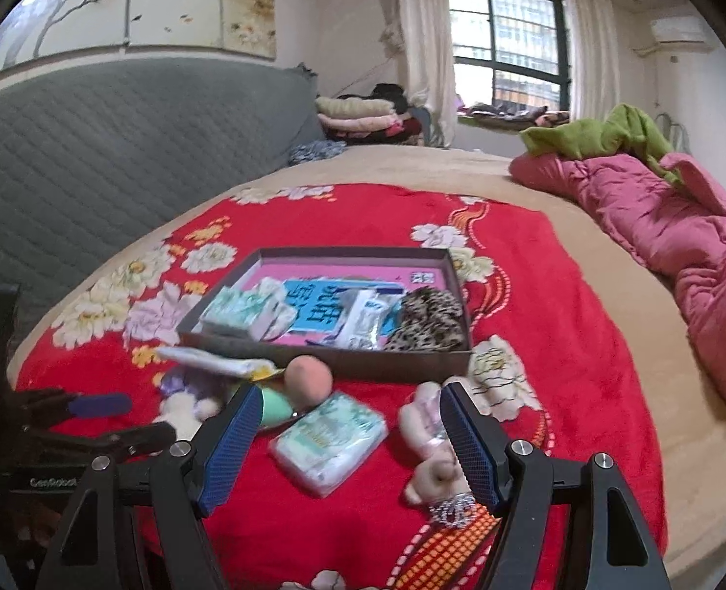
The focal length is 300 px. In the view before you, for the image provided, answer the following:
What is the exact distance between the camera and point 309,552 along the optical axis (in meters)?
0.143

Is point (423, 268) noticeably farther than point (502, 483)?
Yes

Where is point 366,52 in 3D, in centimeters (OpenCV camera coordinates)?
(5.5, -228.4, 216.6)

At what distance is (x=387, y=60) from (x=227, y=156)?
2.211 m

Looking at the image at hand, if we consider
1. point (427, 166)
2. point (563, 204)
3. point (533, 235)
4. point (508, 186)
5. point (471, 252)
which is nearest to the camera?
point (471, 252)

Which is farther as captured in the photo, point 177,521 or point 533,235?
point 533,235

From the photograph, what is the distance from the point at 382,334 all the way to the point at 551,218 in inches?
25.34

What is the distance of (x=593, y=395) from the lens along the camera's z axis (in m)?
0.229

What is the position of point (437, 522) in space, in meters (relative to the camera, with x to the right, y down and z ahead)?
(0.050, 0.149, 0.154)

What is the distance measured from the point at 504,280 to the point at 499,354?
6.73 inches

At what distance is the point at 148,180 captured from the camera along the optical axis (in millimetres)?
647

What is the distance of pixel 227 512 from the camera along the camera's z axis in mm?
162

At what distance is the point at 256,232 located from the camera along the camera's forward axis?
58.3cm

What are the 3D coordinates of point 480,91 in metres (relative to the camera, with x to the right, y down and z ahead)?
(1.386, -2.390, 2.769)

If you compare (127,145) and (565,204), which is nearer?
(127,145)

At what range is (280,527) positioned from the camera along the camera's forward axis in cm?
15.7

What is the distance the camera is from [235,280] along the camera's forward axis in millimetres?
414

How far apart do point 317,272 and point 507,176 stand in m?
1.029

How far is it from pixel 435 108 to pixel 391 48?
746mm

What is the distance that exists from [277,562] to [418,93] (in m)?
2.927

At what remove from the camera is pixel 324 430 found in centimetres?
20.9

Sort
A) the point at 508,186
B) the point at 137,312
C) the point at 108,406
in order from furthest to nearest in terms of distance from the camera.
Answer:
the point at 508,186 > the point at 137,312 > the point at 108,406

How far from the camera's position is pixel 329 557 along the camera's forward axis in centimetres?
14.1
